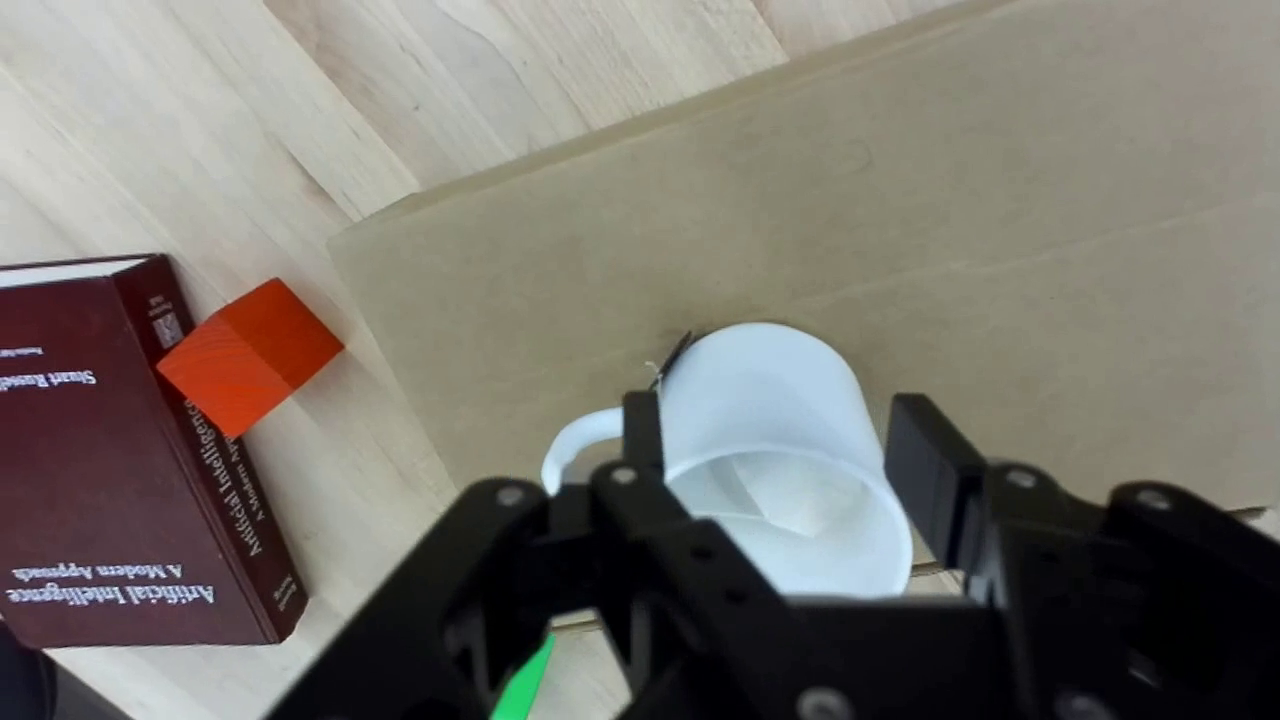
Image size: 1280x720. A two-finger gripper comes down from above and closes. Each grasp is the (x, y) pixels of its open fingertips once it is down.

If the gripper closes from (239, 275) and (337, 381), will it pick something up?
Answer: Yes

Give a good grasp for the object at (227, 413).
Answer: [[186, 307], [311, 413]]

